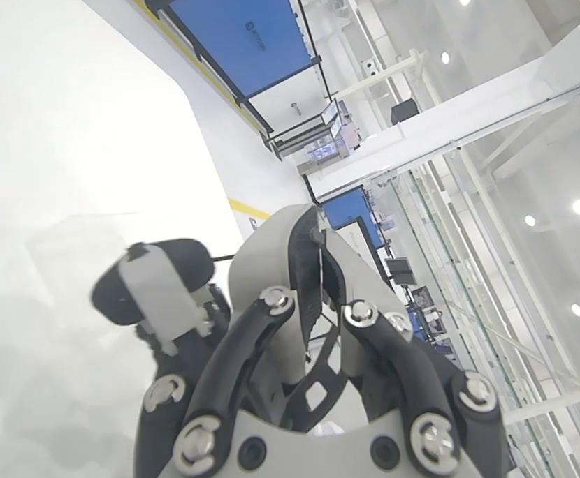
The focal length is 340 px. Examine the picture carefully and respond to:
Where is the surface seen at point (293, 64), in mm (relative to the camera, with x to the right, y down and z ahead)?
(38, -1652, 2930)

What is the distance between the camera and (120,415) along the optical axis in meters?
0.26

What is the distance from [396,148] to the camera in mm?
3302

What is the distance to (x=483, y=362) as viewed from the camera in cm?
476.8

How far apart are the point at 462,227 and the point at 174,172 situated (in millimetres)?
5539

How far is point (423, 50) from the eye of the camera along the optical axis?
15.478 feet

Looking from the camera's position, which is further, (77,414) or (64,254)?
(64,254)

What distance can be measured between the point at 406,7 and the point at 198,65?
12.743ft

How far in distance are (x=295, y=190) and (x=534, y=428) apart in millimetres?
4773

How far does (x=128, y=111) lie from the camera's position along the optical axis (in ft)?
1.44

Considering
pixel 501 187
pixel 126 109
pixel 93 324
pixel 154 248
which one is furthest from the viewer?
pixel 501 187

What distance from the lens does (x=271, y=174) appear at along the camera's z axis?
334.4 centimetres

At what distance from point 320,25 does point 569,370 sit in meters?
6.35

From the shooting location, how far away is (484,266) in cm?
494.2

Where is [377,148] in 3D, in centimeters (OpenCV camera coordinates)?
(98.6, -101.2, 340.0)

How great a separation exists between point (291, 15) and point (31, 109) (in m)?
2.73

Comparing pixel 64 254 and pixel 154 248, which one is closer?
pixel 154 248

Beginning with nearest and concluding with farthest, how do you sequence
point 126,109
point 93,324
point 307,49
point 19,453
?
point 19,453 → point 93,324 → point 126,109 → point 307,49

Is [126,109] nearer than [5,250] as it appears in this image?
No

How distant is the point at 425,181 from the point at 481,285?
6.399ft

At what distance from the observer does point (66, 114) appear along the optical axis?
13.14 inches

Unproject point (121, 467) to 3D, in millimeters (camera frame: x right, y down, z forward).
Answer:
(-122, 165, 244)

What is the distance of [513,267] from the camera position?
14.578 feet
